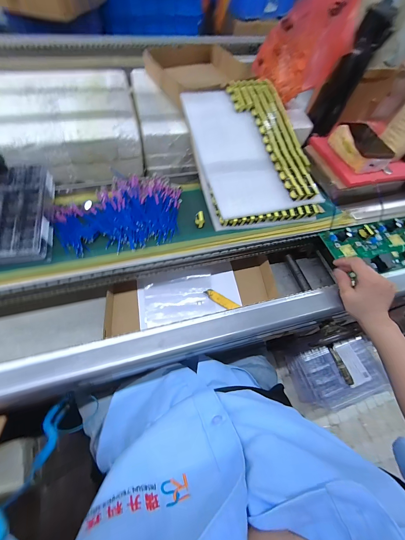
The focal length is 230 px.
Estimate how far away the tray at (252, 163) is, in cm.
51.9
